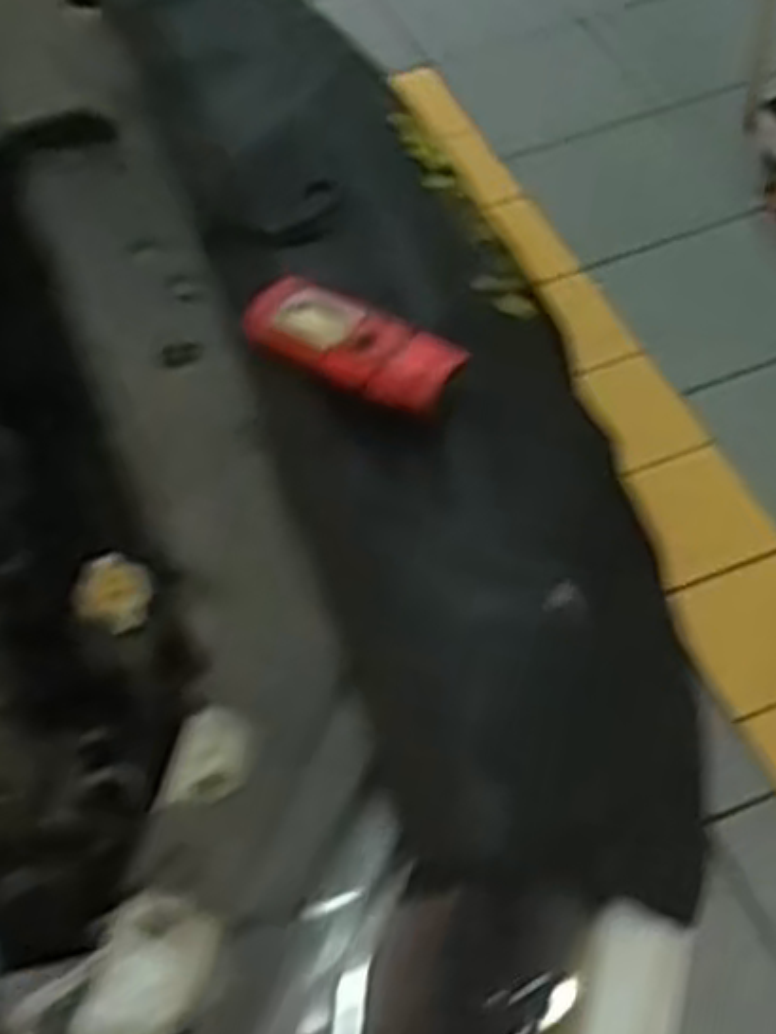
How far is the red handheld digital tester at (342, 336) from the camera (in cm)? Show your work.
Endpoints: (251, 301), (445, 388)
Actual size ≈ 14.2 cm
Size in the image = √((445 − 251)² + (388 − 301)²) = 213 px
Focal length ≈ 1340 px
Distance = focal length × actual size / size in the image = 1340 × 14.2 / 213 = 89.3 cm
